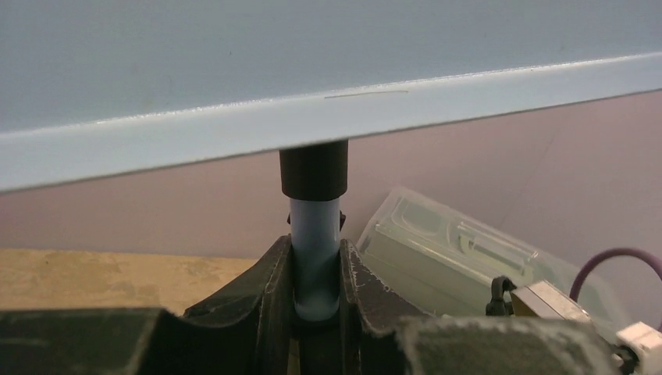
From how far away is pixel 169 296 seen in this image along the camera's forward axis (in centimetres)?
53.7

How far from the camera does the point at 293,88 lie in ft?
0.268

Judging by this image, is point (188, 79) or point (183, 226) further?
point (183, 226)

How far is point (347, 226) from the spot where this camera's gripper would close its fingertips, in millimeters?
559

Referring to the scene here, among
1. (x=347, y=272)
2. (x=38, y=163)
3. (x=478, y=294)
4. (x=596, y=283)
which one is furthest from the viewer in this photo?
(x=596, y=283)

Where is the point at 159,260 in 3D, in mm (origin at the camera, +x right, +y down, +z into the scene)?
(-312, 127, 594)

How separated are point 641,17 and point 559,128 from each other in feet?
2.381

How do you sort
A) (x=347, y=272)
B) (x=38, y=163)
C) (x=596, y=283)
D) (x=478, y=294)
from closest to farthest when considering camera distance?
(x=38, y=163)
(x=347, y=272)
(x=478, y=294)
(x=596, y=283)

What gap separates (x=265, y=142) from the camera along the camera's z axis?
0.253ft

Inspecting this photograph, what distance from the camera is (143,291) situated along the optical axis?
53.0 centimetres

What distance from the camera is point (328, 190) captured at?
4.20 inches

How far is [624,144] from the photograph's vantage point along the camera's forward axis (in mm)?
589

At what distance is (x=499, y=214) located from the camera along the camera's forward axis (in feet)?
2.610

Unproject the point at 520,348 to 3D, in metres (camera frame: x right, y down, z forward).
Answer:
(0.017, 0.015, 0.031)

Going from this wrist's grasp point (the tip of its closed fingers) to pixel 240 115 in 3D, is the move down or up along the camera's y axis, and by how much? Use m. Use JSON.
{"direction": "up", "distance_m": 0.042}

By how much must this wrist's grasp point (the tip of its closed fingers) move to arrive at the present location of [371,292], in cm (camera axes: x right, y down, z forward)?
(1.7, 0.2, -6.3)

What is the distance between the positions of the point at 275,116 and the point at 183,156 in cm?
2.3

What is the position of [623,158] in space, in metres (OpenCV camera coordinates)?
(0.509, -0.053, 0.588)

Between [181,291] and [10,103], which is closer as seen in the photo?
[10,103]

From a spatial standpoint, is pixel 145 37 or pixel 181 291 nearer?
pixel 145 37

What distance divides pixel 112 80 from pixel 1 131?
2.5 centimetres

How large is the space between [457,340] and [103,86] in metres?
0.084

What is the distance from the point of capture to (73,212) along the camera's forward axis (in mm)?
537

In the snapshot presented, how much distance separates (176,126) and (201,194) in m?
0.545

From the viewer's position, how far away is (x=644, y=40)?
10.0cm

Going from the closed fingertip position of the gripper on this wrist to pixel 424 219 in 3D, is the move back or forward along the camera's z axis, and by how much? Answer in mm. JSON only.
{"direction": "forward", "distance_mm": 420}

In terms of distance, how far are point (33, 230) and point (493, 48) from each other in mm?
692
